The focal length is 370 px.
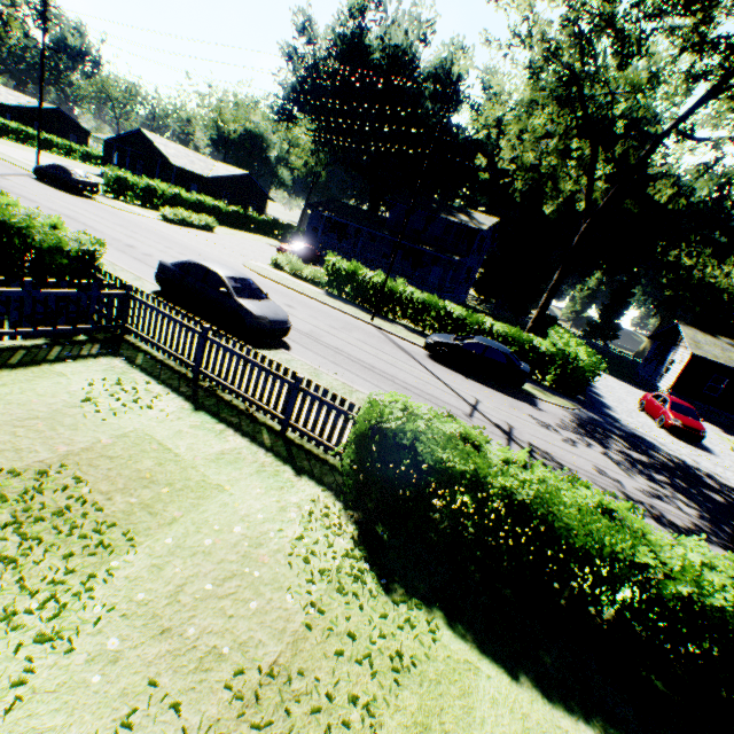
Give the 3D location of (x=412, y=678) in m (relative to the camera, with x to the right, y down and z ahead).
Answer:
(0.49, 3.34, 3.94)

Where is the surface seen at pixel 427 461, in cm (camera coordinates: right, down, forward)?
(89, 139, 541)

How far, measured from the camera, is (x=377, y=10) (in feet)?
159

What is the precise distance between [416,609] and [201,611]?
8.53ft

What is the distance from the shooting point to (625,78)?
18172 millimetres

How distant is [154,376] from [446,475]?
627 cm

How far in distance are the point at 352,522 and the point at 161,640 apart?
2.87 meters

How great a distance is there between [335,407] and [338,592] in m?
3.07

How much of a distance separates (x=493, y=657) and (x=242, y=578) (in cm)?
319

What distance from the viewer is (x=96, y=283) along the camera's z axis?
796 centimetres

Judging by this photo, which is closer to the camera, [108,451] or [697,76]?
[108,451]

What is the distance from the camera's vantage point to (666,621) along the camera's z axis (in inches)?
178

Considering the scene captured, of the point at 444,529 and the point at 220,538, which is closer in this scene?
the point at 220,538

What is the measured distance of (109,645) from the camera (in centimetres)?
329

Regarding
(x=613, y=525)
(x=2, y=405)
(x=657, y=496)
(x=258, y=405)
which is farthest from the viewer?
(x=657, y=496)

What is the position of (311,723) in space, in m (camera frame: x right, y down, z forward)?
(-0.50, 3.20, 3.30)

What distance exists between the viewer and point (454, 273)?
39.5 metres

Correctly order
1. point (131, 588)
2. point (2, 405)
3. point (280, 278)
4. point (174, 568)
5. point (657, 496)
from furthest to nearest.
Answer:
1. point (280, 278)
2. point (657, 496)
3. point (2, 405)
4. point (174, 568)
5. point (131, 588)

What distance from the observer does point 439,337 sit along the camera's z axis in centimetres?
1758

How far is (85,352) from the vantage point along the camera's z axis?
25.2ft

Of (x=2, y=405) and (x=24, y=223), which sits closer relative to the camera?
(x=2, y=405)

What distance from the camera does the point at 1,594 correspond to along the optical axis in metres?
3.38

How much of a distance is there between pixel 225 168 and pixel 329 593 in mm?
54190
